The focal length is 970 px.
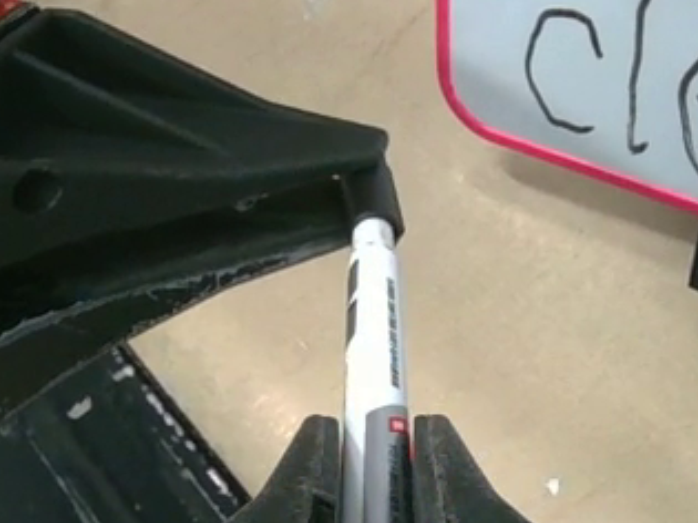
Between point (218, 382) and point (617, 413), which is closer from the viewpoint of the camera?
point (617, 413)

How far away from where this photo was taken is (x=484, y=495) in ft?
0.346

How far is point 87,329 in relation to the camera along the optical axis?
0.622ft

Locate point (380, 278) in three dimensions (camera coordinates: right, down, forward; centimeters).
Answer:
(0.6, 0.3, 17.6)

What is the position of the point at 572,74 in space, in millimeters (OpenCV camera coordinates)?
(77, -64, 333)

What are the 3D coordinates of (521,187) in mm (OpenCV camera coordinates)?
(71, -30, 395)

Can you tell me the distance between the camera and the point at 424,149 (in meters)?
0.420

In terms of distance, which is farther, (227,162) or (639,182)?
(639,182)

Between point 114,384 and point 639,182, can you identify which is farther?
point 114,384

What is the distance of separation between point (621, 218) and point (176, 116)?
8.67 inches

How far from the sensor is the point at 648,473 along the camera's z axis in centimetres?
34.3

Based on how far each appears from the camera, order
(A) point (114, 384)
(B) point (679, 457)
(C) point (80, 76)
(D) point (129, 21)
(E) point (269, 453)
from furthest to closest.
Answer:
(D) point (129, 21) → (A) point (114, 384) → (E) point (269, 453) → (B) point (679, 457) → (C) point (80, 76)

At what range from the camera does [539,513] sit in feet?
1.168

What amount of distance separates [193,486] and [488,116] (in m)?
0.204

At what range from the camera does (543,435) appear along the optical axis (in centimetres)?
36.3

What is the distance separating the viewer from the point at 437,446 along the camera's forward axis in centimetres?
12.2

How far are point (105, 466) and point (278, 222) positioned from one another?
27.9 cm

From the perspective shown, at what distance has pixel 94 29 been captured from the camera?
0.698ft

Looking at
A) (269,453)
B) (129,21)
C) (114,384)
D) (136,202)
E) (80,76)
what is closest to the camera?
(136,202)

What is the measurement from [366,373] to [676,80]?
20.2cm

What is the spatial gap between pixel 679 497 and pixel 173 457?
0.220m

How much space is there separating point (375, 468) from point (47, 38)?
134 mm

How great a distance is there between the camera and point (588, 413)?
0.358 meters
